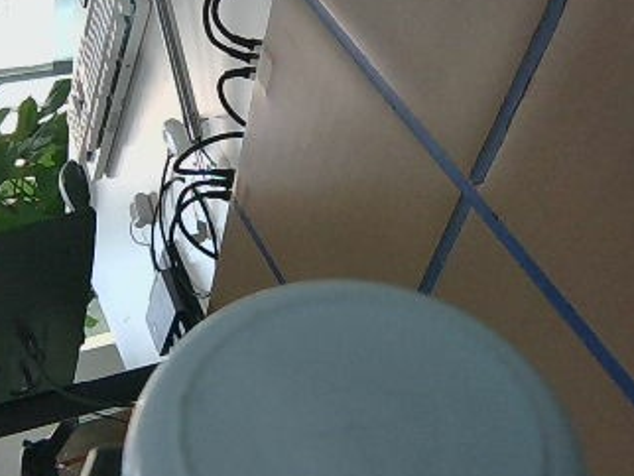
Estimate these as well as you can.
Is the spot at (x=449, y=313) nearer the camera than the spot at (x=617, y=449), or is it the reverse?
Answer: The spot at (x=449, y=313)
Is the spot at (x=247, y=307) nearer the camera than the spot at (x=30, y=402), or is it the reverse?
Answer: The spot at (x=247, y=307)
Is the spot at (x=317, y=152) nearer the camera than the spot at (x=154, y=138), or is it the reverse?
Answer: The spot at (x=317, y=152)
How far is the spot at (x=570, y=345) located from the spot at (x=317, y=152)?
Answer: 24.8 cm
Give me the range from the camera to the spot at (x=570, y=345).
Answer: 47.0 cm
